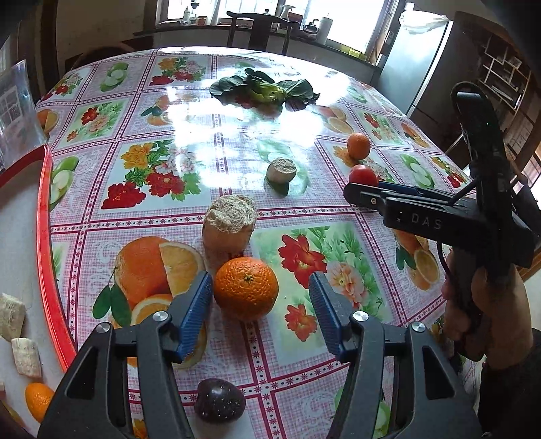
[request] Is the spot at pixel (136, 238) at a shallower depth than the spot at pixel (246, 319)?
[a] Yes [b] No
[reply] b
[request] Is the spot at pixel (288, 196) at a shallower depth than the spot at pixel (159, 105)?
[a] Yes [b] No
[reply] a
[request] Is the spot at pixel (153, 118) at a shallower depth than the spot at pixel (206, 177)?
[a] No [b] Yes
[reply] a
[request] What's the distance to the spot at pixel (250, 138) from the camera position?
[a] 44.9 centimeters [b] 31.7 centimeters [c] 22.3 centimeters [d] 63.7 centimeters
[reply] c
